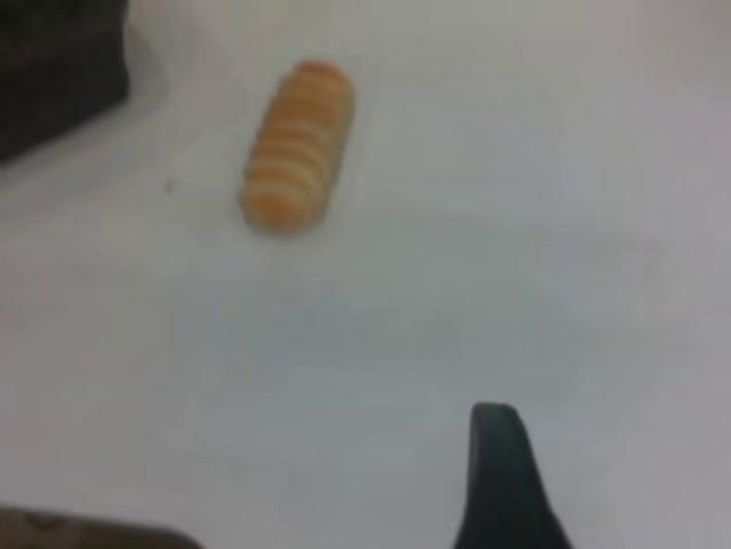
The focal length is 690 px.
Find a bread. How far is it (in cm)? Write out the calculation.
Location: (295, 154)
Opposite edges: (259, 135), (339, 158)
Apparent span = √((339 - 259)² + (158 - 135)²) = 83 px
Actual span ≈ 6.1 cm
Depth = focal length · actual span / apparent span = 690 · 6.1 / 83 = 50.7 cm
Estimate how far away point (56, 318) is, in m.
0.492
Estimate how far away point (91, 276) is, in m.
0.507
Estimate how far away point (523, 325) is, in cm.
47.4
